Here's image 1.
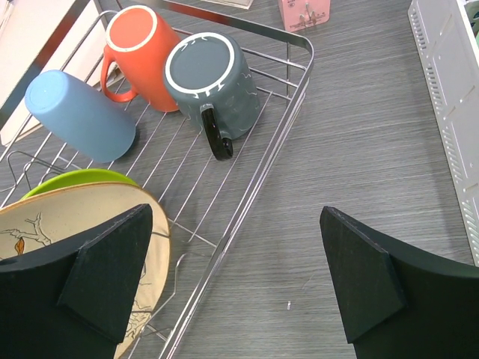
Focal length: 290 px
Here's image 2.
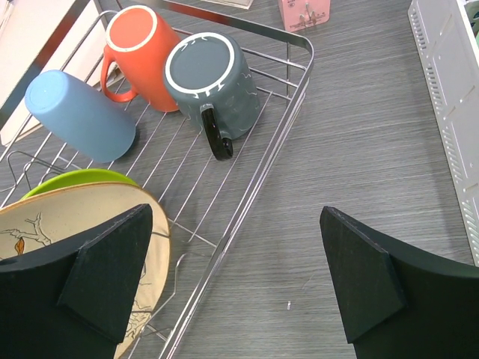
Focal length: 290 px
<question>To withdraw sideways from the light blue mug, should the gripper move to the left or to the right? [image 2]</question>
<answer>Right.</answer>
